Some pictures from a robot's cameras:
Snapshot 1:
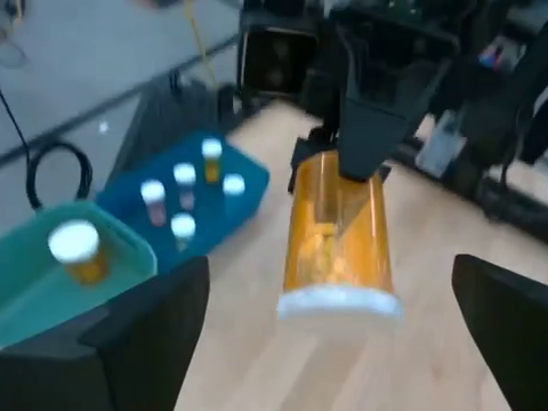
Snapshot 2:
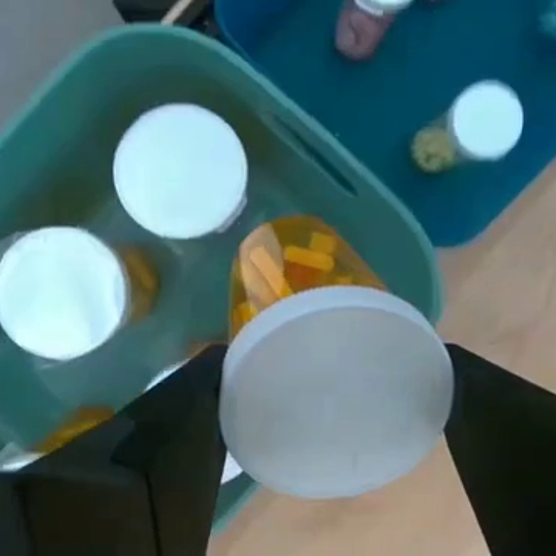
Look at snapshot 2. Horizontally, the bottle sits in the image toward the right.
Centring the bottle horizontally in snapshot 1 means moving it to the right.
